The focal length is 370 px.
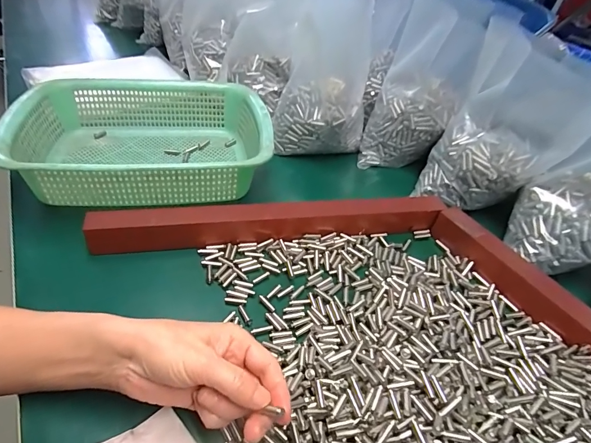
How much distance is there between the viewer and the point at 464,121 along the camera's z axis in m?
0.481

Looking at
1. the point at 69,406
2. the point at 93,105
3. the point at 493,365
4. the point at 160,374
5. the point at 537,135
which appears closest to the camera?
the point at 160,374

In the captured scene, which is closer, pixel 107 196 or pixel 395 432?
pixel 395 432

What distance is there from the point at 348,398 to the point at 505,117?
1.176 feet

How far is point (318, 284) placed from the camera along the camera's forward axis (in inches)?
15.00

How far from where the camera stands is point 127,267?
1.218ft

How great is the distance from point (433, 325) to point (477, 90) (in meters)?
0.284

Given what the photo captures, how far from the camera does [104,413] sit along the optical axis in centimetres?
26.2

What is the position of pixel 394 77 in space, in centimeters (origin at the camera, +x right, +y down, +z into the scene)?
(13.8, -20.4, 53.3)

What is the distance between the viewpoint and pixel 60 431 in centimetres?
25.0

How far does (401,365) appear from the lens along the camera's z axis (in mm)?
313

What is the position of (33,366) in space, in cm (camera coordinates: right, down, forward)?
(-18.2, 10.0, 24.1)

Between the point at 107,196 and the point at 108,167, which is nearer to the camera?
the point at 108,167

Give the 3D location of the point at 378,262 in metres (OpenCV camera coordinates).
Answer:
(0.090, 0.045, 0.414)

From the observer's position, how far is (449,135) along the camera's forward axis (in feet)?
1.629

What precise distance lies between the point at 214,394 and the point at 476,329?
0.258m

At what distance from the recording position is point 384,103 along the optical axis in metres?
0.534

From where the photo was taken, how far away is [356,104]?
527 mm

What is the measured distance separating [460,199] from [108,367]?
17.23 inches

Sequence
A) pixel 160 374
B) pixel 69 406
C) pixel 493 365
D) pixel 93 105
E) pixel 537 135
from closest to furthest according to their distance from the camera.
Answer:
pixel 160 374 < pixel 69 406 < pixel 493 365 < pixel 537 135 < pixel 93 105

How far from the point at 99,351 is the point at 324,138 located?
39.6cm

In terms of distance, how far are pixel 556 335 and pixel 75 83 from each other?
629mm

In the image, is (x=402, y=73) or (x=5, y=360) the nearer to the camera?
(x=5, y=360)
